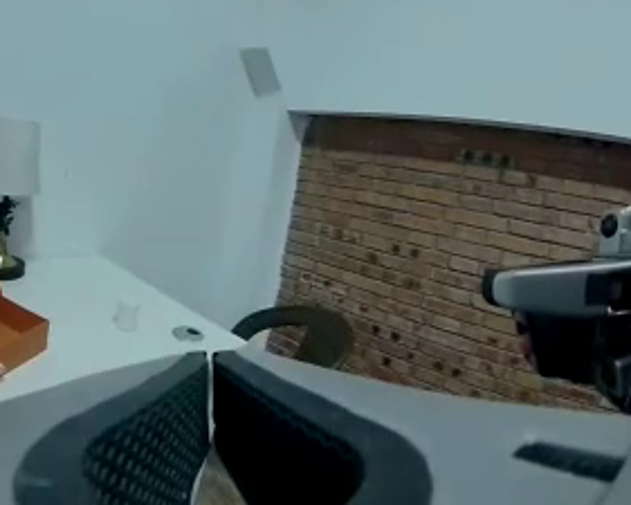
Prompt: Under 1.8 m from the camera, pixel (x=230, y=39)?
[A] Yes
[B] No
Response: A

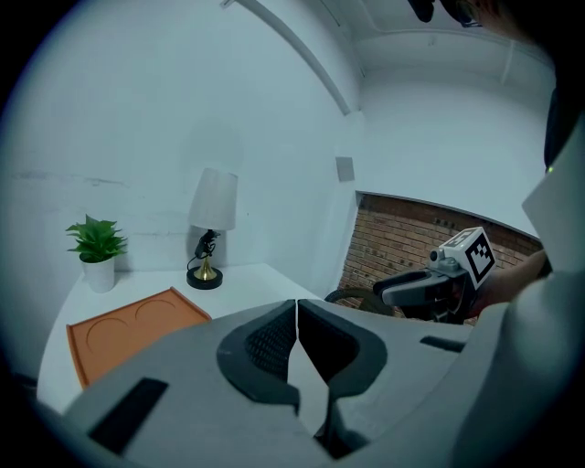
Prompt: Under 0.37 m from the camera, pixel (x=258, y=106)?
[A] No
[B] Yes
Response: A

